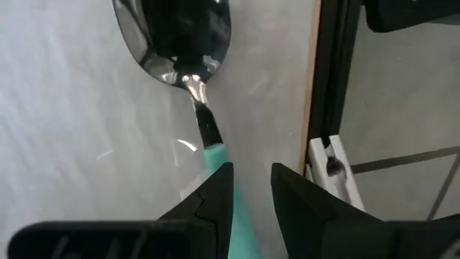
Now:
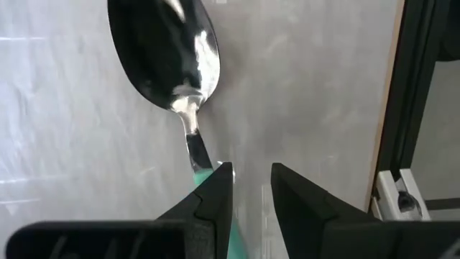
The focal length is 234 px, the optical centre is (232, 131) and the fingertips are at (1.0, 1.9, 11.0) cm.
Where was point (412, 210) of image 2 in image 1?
[339, 174]
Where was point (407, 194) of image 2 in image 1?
[335, 159]
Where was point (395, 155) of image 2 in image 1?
[325, 121]
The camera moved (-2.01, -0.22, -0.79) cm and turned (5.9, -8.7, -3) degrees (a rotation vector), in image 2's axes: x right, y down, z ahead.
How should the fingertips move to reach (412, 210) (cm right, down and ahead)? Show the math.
Same point in image 1: (339, 174)
Lens distortion: small
With the camera's turn undone = (339, 174) rotated by (-5.9, 8.7, 3) degrees = (386, 212)
Shift in x = 386 - 412 = -26 px
Pixels from centre = 386 - 232 = 154 px
Depth = (focal length × move right - pixels from centre × move ahead) / shift = (234 × (-2.01) - 154 × (-0.79)) / (-26) = (-470.34 - (-121.66)) / (-26) = -348.68 / (-26) = 13.4 cm
Right of the camera ≈ 10.5 cm
Down from the camera ≈ 4.6 cm
Offset = (right, down, depth) - fingertips = (10.5, 4.6, 13.4) - (1.0, 1.9, 11.0) = (9.5, 2.7, 2.4) cm
Would the fingertips close on that exact spot? no
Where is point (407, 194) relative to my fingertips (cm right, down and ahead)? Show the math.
Same point in image 1: (335, 159)
Lens distortion: small
With the camera's turn undone = (335, 159) rotated by (-5.9, 8.7, 3) degrees = (381, 194)
Shift in x = 381 - 407 = -26 px
Pixels from centre = 381 - 232 = 149 px
Depth = (focal length × move right - pixels from centre × move ahead) / shift = (234 × (-2.01) - 149 × (-0.79)) / (-26) = (-470.34 - (-117.71)) / (-26) = -352.63 / (-26) = 13.6 cm
Right of the camera ≈ 10.4 cm
Down from the camera ≈ 3.7 cm
Offset = (right, down, depth) - fingertips = (10.4, 3.7, 13.6) - (1.0, 1.9, 11.0) = (9.4, 1.8, 2.6) cm
Would the fingertips close on that exact spot? no
